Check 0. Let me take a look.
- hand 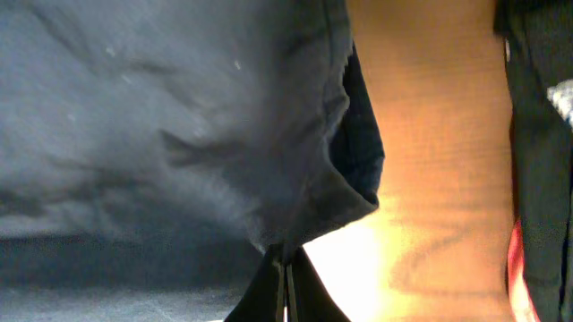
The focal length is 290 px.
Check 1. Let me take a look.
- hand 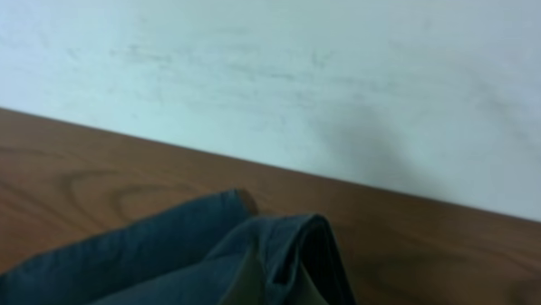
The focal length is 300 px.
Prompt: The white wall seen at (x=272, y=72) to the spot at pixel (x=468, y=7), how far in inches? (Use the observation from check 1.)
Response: 6 inches

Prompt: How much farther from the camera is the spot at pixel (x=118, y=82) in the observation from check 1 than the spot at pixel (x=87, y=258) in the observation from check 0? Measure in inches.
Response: 6 inches

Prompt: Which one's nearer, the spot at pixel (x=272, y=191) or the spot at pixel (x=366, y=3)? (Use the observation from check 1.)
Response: the spot at pixel (x=366, y=3)

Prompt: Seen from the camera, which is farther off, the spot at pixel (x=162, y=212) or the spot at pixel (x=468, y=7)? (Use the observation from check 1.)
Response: the spot at pixel (x=162, y=212)

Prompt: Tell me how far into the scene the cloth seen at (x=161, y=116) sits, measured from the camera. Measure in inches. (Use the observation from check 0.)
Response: 7 inches

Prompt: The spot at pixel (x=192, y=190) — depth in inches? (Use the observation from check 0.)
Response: 7 inches

